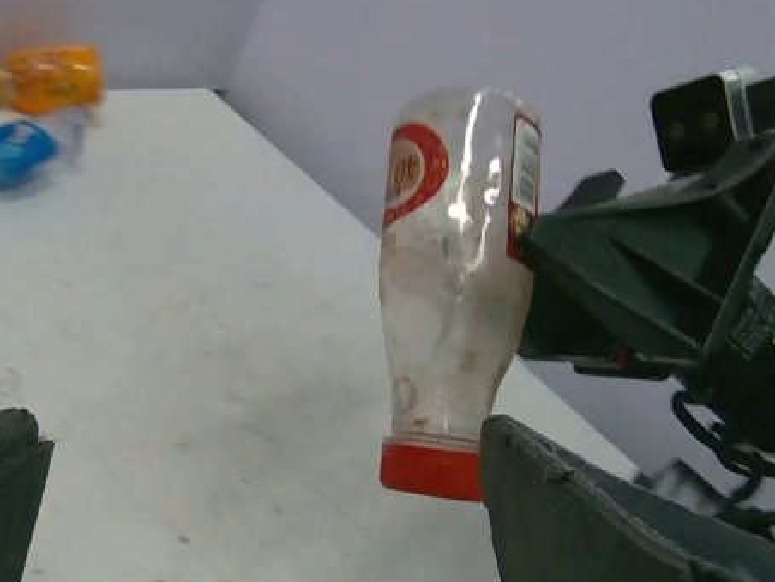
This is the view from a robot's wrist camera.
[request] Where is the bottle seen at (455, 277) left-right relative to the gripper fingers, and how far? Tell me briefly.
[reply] Roughly 6.2 cm right for the bottle seen at (455, 277).
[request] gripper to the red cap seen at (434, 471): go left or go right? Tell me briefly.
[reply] Right, as far as I can tell.
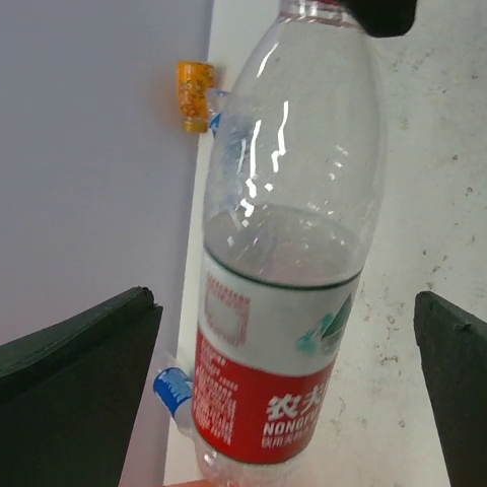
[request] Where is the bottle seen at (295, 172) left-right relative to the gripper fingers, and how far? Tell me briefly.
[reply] Roughly 0.4 cm right for the bottle seen at (295, 172).
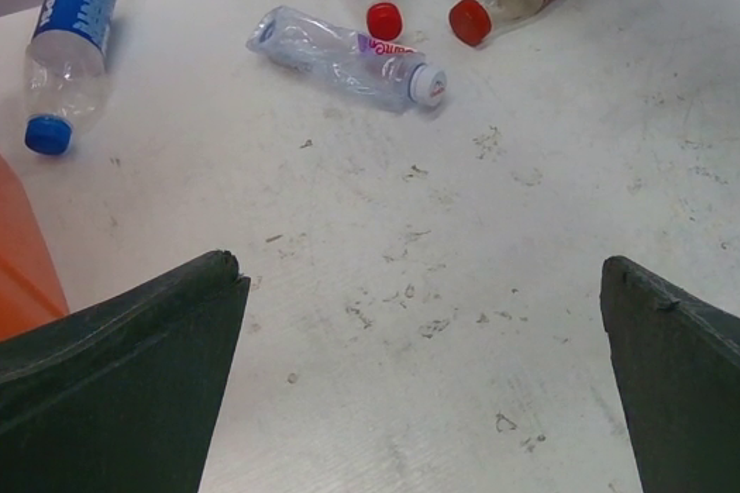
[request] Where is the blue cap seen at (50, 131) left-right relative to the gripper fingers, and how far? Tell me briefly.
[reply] Roughly 30.0 cm left for the blue cap seen at (50, 131).
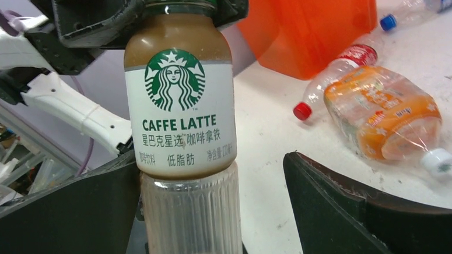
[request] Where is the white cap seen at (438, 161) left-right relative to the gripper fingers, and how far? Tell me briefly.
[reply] Roughly 24.7 cm right for the white cap seen at (438, 161).
